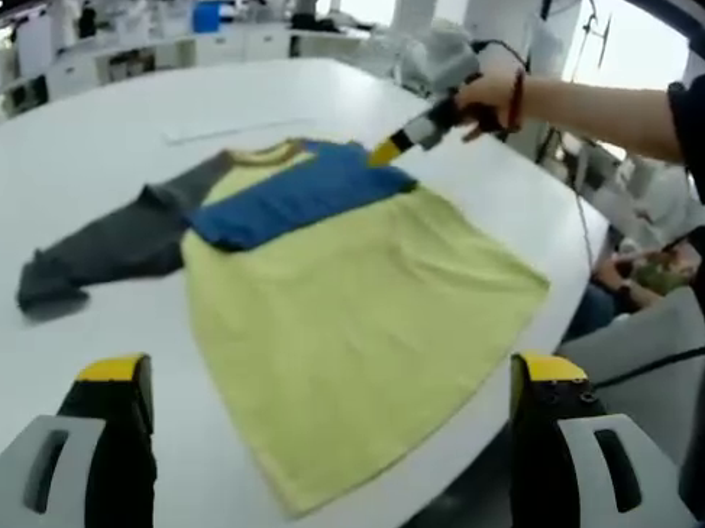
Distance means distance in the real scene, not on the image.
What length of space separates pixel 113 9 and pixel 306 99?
20.180 feet

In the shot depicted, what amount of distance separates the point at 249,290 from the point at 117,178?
288 millimetres

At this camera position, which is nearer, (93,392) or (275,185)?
(93,392)

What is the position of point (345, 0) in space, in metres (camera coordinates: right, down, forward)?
(-0.026, -4.922, 4.216)

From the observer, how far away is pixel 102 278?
0.228m

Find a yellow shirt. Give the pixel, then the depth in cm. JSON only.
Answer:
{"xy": [361, 308], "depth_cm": 27.6}

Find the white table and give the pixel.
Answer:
(28, 178)

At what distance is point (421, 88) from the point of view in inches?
117.51

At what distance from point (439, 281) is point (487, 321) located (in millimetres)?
68

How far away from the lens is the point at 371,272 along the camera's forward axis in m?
0.309

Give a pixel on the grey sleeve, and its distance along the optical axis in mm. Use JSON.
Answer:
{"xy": [107, 243], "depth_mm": 254}

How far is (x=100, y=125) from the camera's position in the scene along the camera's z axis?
17.14 inches

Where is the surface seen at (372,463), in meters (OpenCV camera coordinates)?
(0.017, 0.142, 0.184)

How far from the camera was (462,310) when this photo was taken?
295 millimetres

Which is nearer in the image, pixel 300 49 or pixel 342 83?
pixel 342 83

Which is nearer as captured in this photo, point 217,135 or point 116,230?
point 116,230

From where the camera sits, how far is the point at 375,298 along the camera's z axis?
0.287m

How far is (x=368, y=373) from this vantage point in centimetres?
23.4

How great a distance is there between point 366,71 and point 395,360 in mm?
2595

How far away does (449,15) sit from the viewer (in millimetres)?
3035
